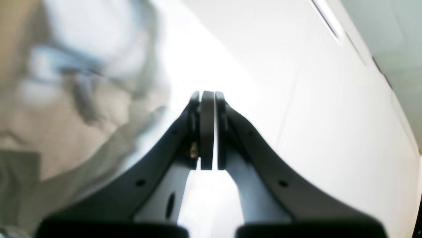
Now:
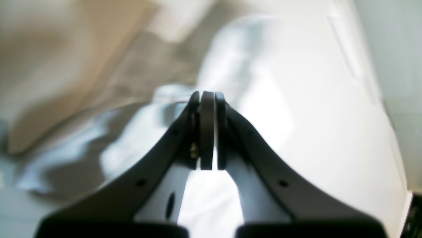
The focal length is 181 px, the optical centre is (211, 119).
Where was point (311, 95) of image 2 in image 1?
[286, 60]
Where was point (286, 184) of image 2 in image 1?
on the gripper
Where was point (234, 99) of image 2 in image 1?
[190, 73]
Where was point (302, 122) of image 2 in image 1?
[280, 90]
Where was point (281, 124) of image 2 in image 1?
[255, 95]
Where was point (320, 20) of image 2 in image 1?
out of view
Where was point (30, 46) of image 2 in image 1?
out of view
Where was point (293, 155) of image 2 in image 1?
[277, 128]
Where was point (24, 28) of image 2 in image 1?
out of view
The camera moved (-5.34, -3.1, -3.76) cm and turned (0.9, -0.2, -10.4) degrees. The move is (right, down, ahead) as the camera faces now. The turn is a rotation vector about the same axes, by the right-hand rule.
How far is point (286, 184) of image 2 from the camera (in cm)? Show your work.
Same point in image 1: it moves with the camera, so can't triangulate
Depth: about 5.8 cm
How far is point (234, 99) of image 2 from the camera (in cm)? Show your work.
Same point in image 1: (190, 73)
Lens distortion: small
Without the rotation = (190, 73) rotated by (-0.9, 0.2, 10.4) degrees = (199, 73)
Shift in x = 199 - 234 = -35 px
Pixels from centre = 199 - 211 = -12 px
Depth = (focal length * move right - pixels from centre * move ahead) / shift = (181 * (-5.34) - (-12) * (-3.76)) / (-35) = (-966.54 - 45.12) / (-35) = -1011.66 / (-35) = 28.9 cm
